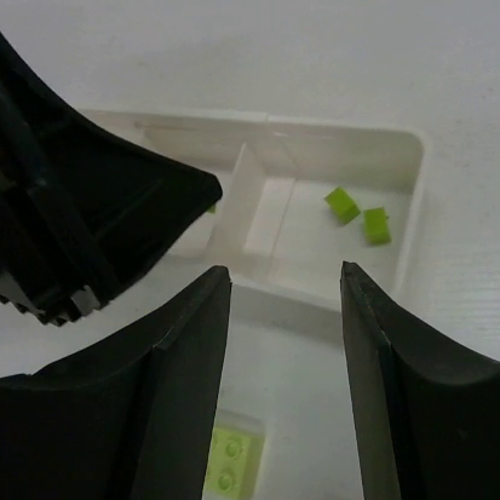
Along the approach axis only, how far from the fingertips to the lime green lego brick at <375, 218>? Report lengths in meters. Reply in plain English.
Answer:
The along-axis distance from the fingertips to the lime green lego brick at <375, 218> works out to 0.094 m.
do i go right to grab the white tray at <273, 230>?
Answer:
no
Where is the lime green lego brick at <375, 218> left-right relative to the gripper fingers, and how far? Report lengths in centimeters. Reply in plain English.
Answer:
The side-to-side move that centers the gripper on the lime green lego brick at <375, 218> is 4.9 cm to the right.
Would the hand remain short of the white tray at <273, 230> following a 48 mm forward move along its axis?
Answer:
yes
